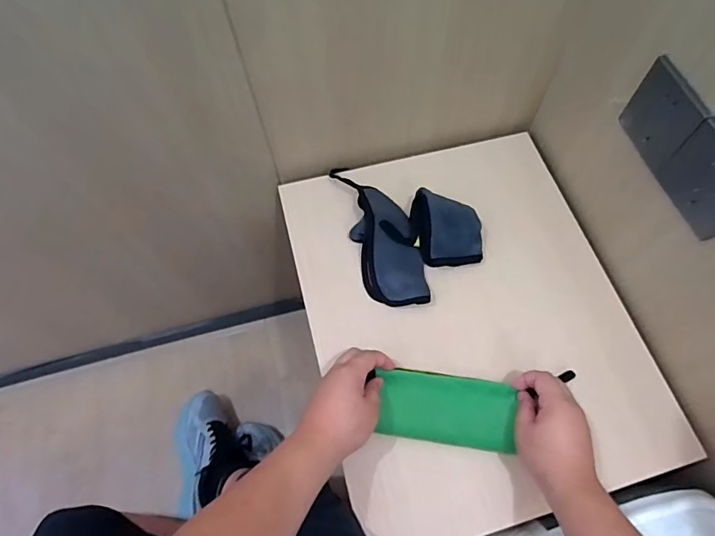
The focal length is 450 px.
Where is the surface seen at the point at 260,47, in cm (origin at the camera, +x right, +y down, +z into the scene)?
(-10.1, -23.1, 48.0)

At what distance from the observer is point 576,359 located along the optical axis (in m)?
0.544

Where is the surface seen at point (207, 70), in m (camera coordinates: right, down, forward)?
(-0.159, -0.211, 0.494)

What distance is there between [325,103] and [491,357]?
0.370 m

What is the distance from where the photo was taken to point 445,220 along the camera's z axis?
1.938ft

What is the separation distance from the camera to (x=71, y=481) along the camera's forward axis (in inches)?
38.51

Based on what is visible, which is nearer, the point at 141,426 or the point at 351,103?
the point at 351,103

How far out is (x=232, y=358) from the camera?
105.9 cm

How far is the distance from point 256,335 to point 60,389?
429mm

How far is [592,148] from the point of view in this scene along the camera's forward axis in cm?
56.8

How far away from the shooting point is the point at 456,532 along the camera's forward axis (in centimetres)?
47.4

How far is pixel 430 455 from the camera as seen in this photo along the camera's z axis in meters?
0.500

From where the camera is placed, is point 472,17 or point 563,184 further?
point 563,184

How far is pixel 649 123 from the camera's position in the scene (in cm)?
45.8

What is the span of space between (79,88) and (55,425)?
0.838 meters

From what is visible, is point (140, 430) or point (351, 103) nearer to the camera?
point (351, 103)

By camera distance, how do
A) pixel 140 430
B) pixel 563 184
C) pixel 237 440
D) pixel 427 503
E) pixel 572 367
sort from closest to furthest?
pixel 427 503 → pixel 572 367 → pixel 563 184 → pixel 237 440 → pixel 140 430

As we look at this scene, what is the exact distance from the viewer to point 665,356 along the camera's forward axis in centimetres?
53.2

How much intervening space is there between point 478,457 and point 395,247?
27.0cm

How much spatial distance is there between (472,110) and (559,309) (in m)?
0.310

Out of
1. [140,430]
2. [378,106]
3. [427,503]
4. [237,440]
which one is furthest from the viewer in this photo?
[140,430]

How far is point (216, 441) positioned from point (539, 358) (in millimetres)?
626

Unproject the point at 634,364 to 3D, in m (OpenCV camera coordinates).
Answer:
(0.343, 0.119, 0.538)
